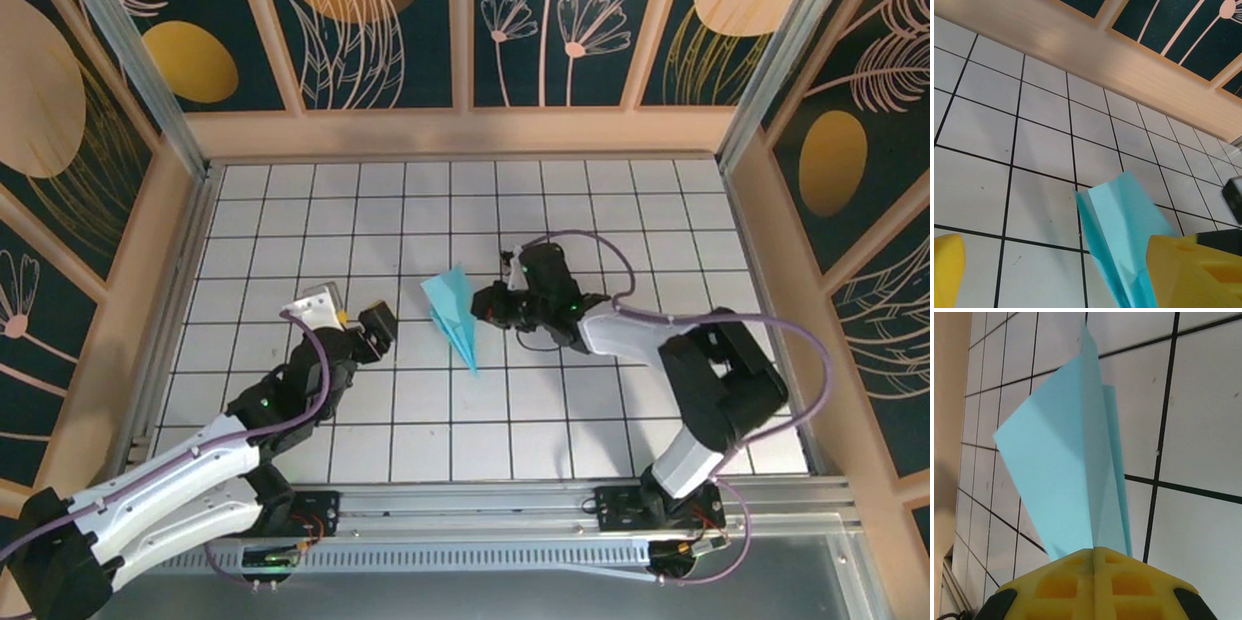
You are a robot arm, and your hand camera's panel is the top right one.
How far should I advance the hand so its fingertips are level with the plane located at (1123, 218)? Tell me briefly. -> Approximately 13.9 cm.
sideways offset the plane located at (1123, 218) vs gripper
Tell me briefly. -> 7.3 cm to the right.
